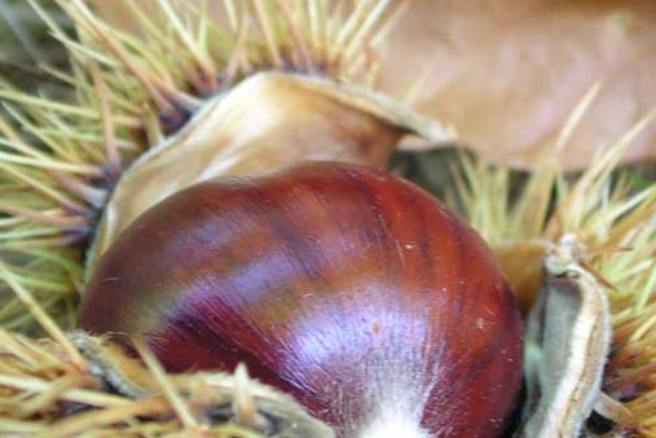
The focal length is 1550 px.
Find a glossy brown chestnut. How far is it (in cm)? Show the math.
Location: (331, 310)
Endpoints: (130, 228), (518, 391)
Apparent size = √((518 − 130)² + (391 − 228)²) = 421 px
Real size ≈ 2.8 cm
Distance from the camera = focal length × real size / apparent size = 1550 × 2.8 / 421 = 10.3 cm
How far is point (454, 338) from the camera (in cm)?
10.5
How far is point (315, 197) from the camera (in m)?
0.106
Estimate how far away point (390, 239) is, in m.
0.105
